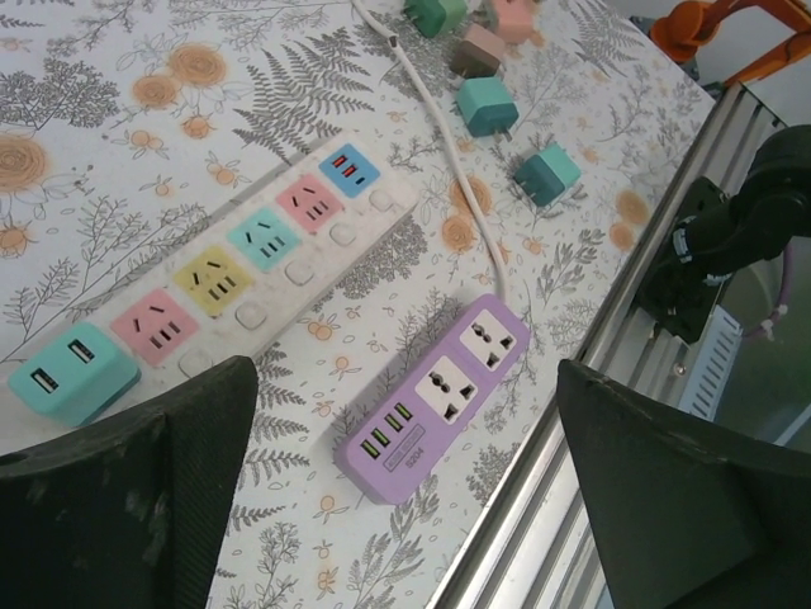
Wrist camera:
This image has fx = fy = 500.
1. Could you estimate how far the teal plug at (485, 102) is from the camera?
Around 43.0 cm
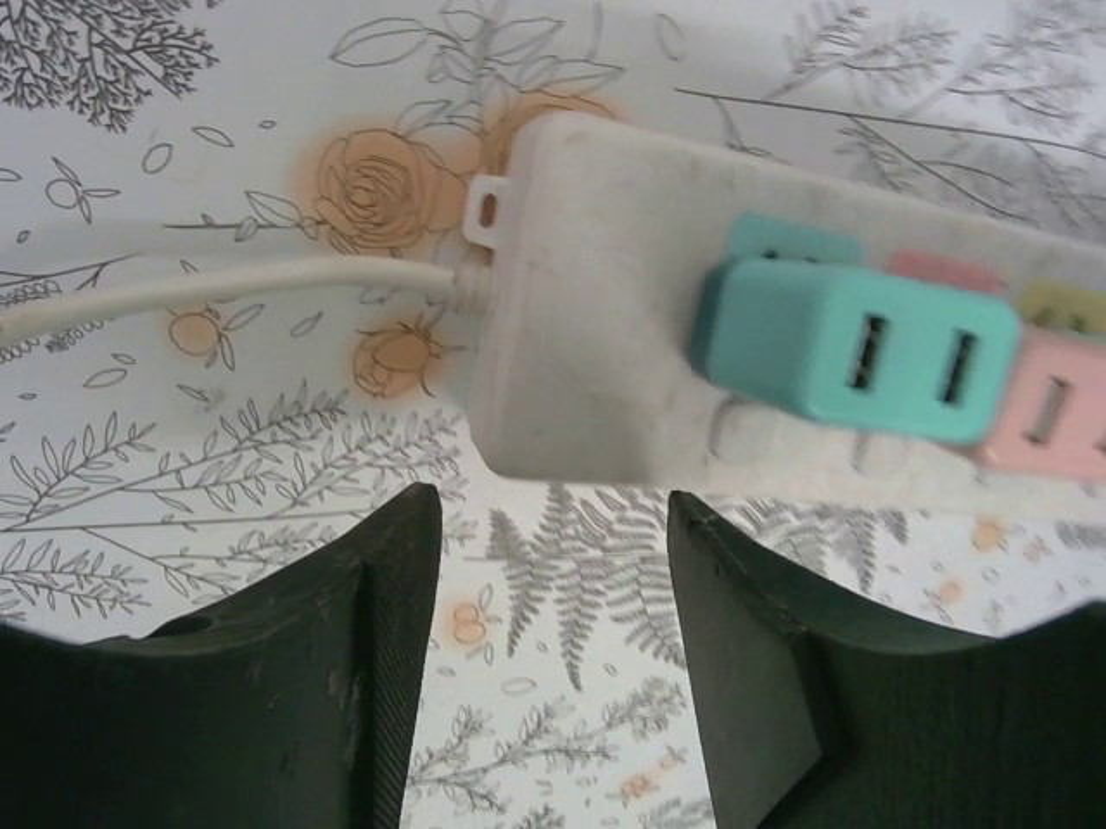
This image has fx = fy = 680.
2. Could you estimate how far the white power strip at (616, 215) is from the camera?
Around 13.7 cm
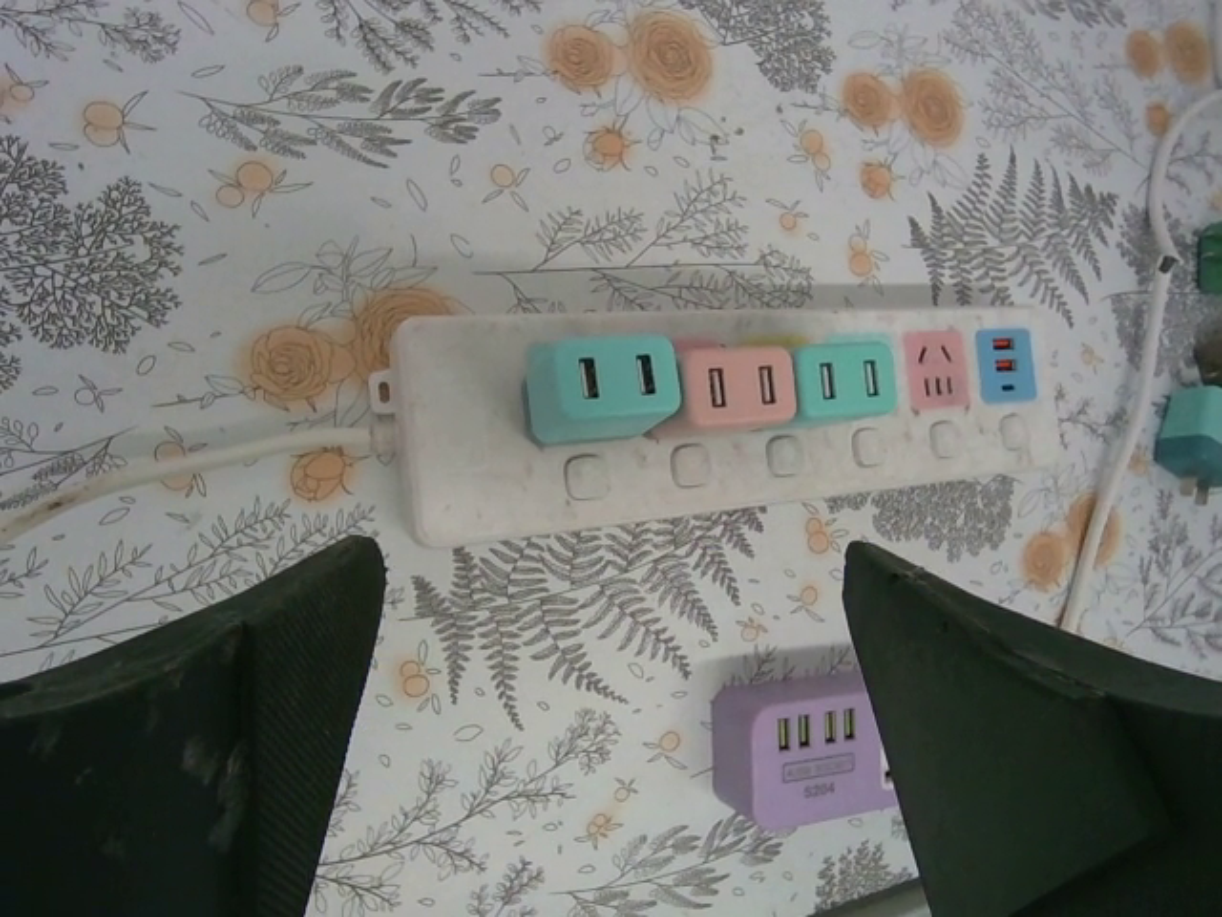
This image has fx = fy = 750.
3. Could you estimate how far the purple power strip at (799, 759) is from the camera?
Around 29.1 cm
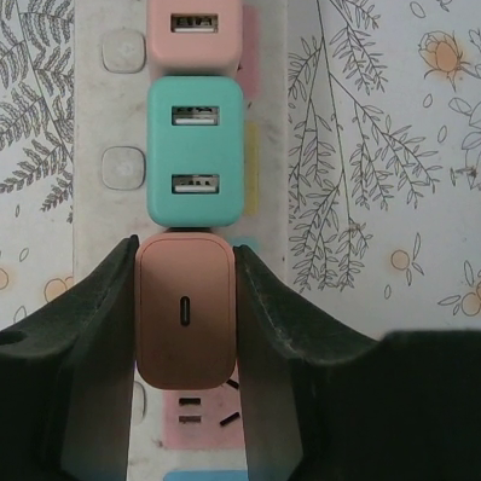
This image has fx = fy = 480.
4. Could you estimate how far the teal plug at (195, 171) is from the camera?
Around 12.3 cm
